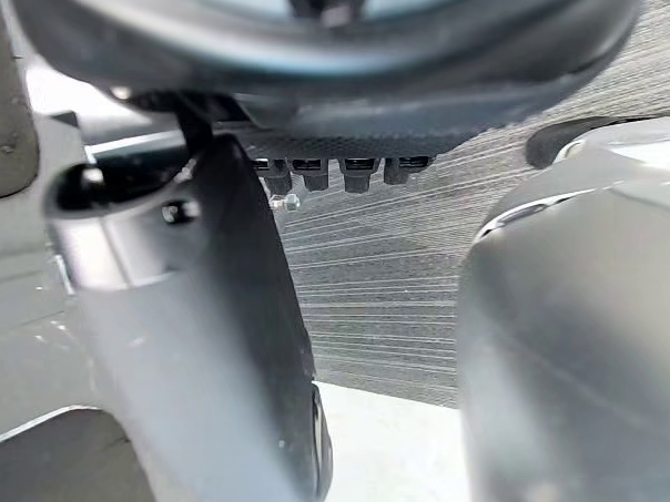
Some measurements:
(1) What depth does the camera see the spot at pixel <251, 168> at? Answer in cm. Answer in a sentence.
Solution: The camera sees the spot at pixel <251, 168> at a depth of 6.6 centimetres.
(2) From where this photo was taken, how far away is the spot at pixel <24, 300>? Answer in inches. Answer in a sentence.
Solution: The distance between the lens and the spot at pixel <24, 300> is 6.6 inches.
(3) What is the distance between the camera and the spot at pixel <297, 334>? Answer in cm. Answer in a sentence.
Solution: The spot at pixel <297, 334> sits 7.7 centimetres from the camera.
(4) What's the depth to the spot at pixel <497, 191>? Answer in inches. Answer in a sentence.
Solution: Looking through the camera, the spot at pixel <497, 191> is about 22.3 inches away.
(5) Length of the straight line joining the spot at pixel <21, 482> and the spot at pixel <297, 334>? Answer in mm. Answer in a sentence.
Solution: Measured point to point, the spot at pixel <21, 482> and the spot at pixel <297, 334> are 175 millimetres apart.
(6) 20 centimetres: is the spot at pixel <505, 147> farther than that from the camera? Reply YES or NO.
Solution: YES
